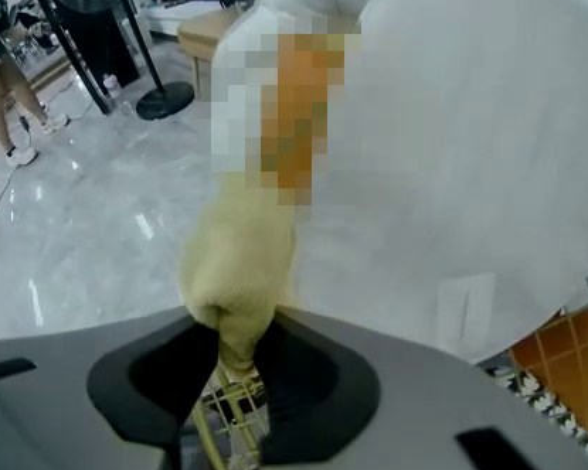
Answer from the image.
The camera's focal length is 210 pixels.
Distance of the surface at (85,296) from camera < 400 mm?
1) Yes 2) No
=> 2) No
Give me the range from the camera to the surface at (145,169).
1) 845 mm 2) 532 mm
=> 1) 845 mm
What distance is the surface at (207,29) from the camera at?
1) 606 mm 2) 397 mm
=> 1) 606 mm
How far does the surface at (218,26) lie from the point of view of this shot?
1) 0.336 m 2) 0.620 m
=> 2) 0.620 m
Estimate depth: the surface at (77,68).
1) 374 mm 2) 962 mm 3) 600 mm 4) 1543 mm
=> 3) 600 mm
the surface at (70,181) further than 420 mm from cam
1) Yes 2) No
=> 1) Yes
